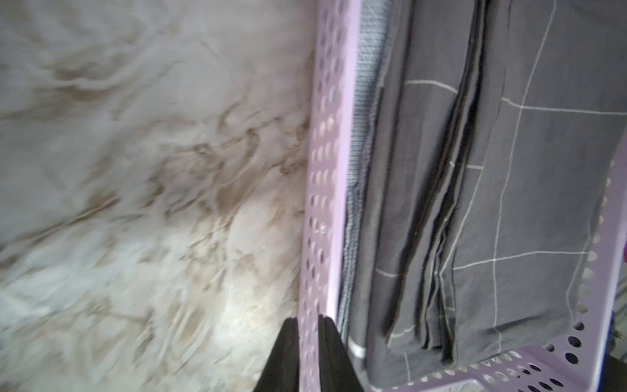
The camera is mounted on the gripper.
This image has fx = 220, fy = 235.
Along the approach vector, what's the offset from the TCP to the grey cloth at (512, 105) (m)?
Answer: 0.081m
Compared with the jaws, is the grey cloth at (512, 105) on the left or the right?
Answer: right
